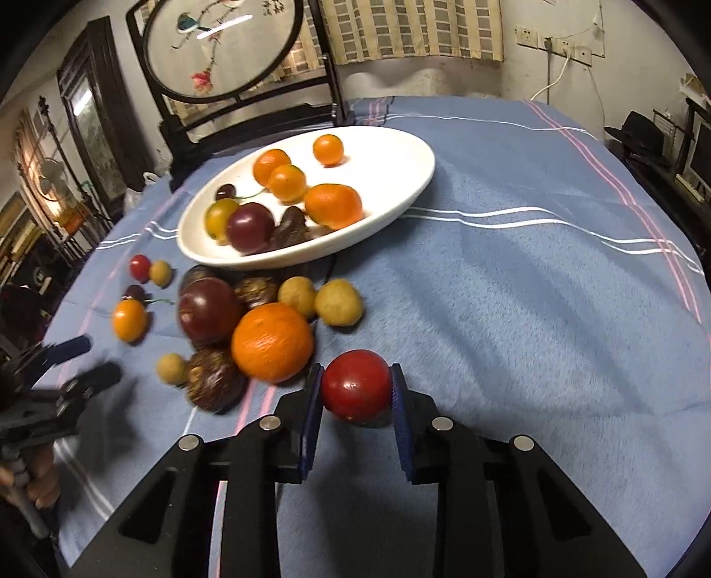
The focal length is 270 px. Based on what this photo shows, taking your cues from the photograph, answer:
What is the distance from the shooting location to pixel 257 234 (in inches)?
7.17

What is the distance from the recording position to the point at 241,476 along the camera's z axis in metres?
0.052

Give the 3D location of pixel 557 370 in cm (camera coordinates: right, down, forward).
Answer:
(10.6, 3.6, 11.4)

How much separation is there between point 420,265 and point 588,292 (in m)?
0.121

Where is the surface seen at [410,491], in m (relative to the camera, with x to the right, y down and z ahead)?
(0.023, 0.083, 0.098)

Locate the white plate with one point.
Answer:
(413,187)

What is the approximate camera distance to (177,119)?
371 millimetres

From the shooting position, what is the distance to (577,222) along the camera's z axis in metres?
0.171

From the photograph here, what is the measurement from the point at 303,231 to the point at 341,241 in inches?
1.42

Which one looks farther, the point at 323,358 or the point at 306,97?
the point at 306,97

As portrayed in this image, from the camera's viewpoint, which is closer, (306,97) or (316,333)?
(316,333)

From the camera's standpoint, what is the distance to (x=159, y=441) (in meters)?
0.127

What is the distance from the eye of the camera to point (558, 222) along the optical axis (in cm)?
16.3

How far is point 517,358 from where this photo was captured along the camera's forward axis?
0.126 m

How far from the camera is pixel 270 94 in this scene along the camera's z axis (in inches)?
13.15

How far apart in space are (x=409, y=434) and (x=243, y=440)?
0.158ft

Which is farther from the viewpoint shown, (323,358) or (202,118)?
(202,118)

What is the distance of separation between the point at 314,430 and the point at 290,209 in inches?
5.89

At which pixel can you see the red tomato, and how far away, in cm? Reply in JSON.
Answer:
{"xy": [355, 384], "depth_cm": 10.0}
